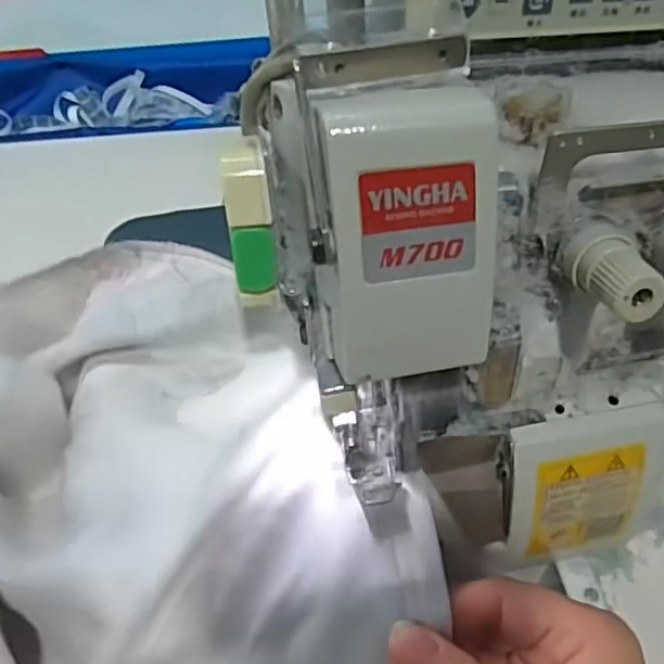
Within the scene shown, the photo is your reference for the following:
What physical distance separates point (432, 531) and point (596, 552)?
0.144m

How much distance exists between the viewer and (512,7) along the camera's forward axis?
241 millimetres

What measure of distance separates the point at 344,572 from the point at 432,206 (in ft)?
0.432

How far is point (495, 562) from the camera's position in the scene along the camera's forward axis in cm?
29.4

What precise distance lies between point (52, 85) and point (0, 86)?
55 millimetres

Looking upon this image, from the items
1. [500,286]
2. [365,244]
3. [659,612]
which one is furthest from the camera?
[659,612]

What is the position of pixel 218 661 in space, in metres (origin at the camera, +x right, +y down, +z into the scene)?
(-0.035, 0.106, 0.223)

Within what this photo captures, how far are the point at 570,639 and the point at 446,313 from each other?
122 millimetres

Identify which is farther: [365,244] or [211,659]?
[211,659]

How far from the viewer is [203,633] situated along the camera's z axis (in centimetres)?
22.3

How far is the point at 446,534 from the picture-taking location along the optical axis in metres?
0.277

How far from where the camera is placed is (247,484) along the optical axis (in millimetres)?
246

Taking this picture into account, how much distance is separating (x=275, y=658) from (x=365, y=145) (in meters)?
0.168

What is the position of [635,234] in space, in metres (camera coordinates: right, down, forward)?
(0.103, -0.033, 0.211)

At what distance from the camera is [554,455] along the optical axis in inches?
10.42

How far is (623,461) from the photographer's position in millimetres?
271

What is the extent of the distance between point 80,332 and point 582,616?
0.226 metres

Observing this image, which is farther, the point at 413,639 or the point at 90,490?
the point at 90,490

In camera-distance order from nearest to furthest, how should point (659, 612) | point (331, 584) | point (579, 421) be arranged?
point (331, 584), point (579, 421), point (659, 612)

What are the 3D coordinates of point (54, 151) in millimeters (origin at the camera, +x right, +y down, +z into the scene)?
(-231, -154, 594)

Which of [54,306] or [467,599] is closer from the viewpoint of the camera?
[467,599]

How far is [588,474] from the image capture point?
0.271 metres

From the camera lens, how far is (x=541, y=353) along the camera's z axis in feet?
0.749
